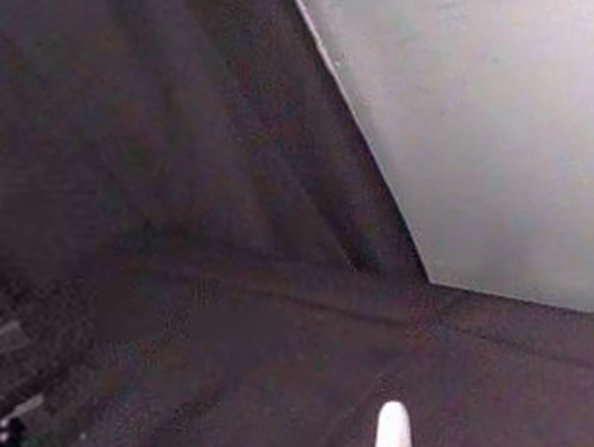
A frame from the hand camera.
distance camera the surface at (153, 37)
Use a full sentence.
The distance from the camera to the surface at (153, 37) comes out to 90.9 cm.
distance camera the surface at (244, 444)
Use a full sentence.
The distance from the camera to the surface at (244, 444) comes out to 51.2 cm.
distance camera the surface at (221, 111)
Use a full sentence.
The distance from the camera to the surface at (221, 111) comes out to 95.8 cm.
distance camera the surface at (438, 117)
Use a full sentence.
The distance from the camera to the surface at (438, 117) comes out to 88.7 cm.
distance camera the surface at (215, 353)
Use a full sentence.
The distance from the camera to the surface at (215, 353) comes out to 62.5 cm.
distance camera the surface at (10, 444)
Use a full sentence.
The distance from the camera to the surface at (10, 444) comes out to 46.5 cm.
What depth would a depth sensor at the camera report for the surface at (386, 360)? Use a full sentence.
In this image, the depth of the surface at (386, 360) is roughly 51.4 cm.
